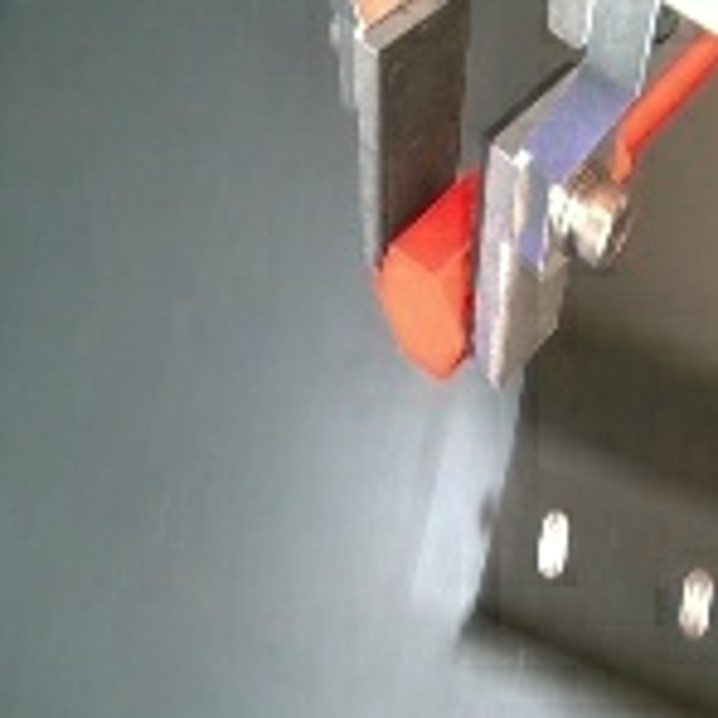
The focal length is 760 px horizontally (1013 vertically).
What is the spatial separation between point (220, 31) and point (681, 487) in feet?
0.756

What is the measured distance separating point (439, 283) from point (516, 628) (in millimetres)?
151

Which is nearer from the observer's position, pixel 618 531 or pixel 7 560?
pixel 618 531

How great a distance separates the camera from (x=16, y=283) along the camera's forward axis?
1.132ft

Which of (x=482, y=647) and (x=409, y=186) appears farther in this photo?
(x=482, y=647)

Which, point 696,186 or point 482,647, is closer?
point 482,647

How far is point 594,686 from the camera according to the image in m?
0.225

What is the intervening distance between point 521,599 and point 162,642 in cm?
14.7

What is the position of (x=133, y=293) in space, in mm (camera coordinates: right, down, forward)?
(-95, -20, 330)

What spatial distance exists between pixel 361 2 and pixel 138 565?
9.28 inches

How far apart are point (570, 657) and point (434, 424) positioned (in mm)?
82

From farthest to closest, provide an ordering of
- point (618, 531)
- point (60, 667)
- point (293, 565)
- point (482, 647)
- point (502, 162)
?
1. point (60, 667)
2. point (293, 565)
3. point (618, 531)
4. point (482, 647)
5. point (502, 162)

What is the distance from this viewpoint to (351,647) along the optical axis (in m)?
0.290

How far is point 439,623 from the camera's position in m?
0.282

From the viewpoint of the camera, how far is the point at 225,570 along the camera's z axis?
306mm

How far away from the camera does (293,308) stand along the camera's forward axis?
1.018 feet

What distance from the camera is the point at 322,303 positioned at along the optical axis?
307 millimetres

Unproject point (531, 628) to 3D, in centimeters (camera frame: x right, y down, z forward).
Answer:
(6.2, 7.3, 26.6)

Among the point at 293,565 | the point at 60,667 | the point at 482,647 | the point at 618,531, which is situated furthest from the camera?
the point at 60,667

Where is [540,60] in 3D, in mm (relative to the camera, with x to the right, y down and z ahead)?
(70, -86, 294)

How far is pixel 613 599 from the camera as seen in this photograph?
0.260 metres

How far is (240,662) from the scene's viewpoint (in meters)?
0.301

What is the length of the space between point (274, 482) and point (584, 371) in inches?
5.00
